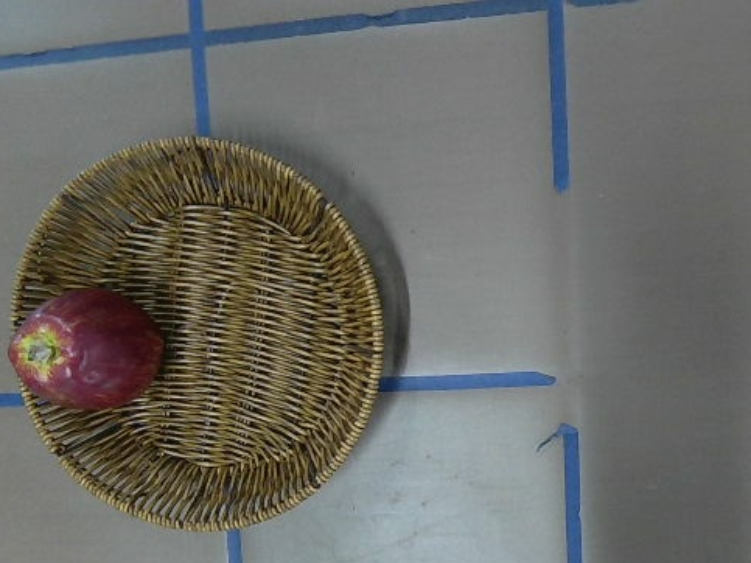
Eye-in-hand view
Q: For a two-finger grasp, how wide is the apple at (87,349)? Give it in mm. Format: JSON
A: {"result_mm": 77}
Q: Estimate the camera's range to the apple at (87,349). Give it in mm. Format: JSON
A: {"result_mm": 428}
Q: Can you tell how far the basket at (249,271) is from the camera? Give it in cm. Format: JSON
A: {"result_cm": 48.5}
